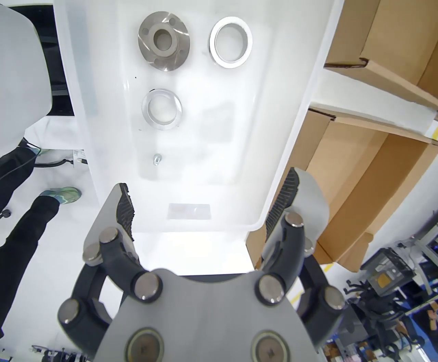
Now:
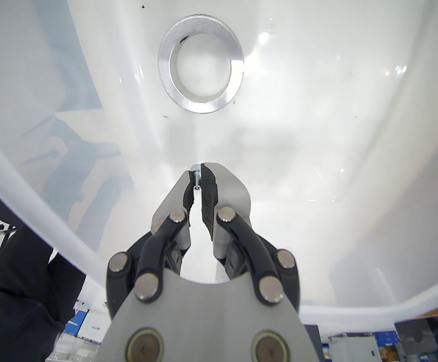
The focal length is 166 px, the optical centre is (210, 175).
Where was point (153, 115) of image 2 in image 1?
[133, 128]
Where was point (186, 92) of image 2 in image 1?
[154, 119]
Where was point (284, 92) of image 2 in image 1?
[202, 124]
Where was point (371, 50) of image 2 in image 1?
[236, 110]
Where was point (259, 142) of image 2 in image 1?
[191, 147]
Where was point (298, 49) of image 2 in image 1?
[206, 107]
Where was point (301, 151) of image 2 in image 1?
[213, 153]
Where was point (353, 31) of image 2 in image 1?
[228, 102]
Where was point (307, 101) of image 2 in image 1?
[212, 129]
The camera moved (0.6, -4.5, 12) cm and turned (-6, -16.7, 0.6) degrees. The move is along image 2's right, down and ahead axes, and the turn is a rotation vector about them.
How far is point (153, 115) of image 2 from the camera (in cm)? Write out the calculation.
In image 1: (133, 128)
Lens distortion: small
Corrected for the turn = (133, 128) rotated by (6, 16.7, -0.6) degrees = (184, 114)
Disparity in x = 184 - 153 = 31 px
Pixels from centre = 184 - 210 = -26 px
Depth = (focal length * move right - pixels from centre * move ahead) / disparity = (166 * 0.6 - (-26) * 12) / 31 = (99.6 - (-312)) / 31 = 411.6 / 31 = 13.3 cm
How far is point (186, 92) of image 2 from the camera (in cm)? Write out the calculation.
In image 1: (154, 119)
Lens distortion: small
Corrected for the turn = (154, 119) rotated by (6, 16.7, -0.6) degrees = (203, 103)
Disparity in x = 203 - 186 = 17 px
Pixels from centre = 203 - 210 = -7 px
Depth = (focal length * move right - pixels from centre * move ahead) / disparity = (166 * 0.6 - (-7) * 12) / 17 = (99.6 - (-84)) / 17 = 183.6 / 17 = 10.8 cm
